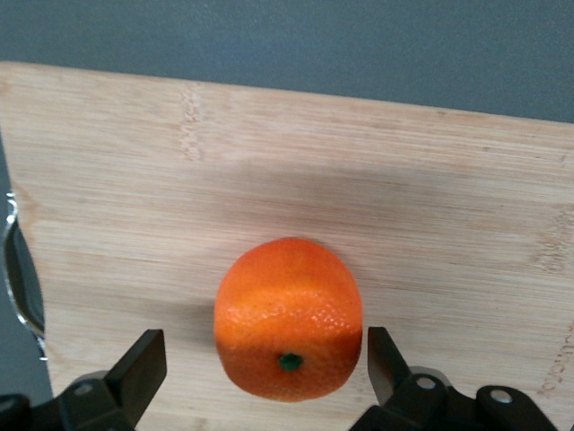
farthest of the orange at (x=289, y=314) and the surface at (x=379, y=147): surface at (x=379, y=147)
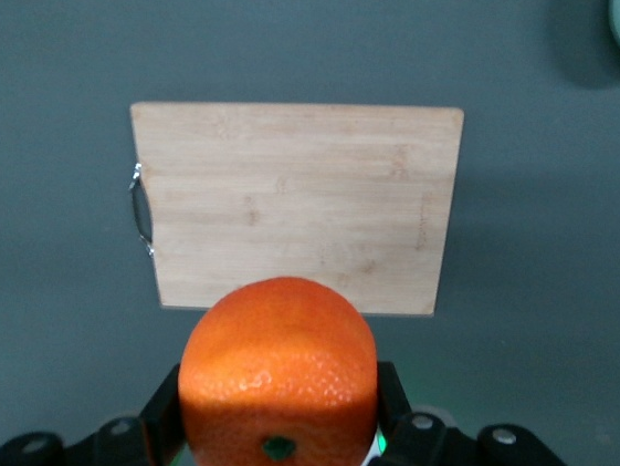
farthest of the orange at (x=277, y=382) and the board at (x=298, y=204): board
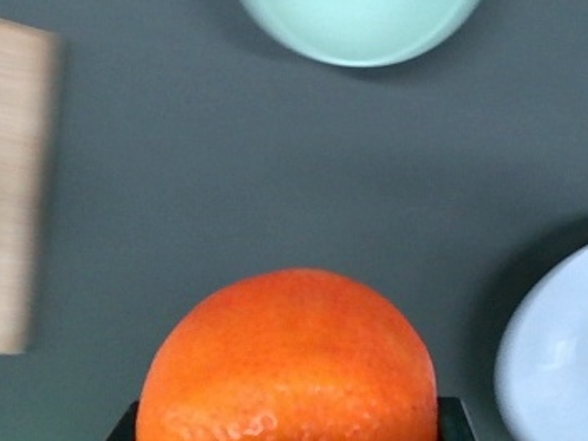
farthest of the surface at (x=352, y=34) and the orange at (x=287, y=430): surface at (x=352, y=34)
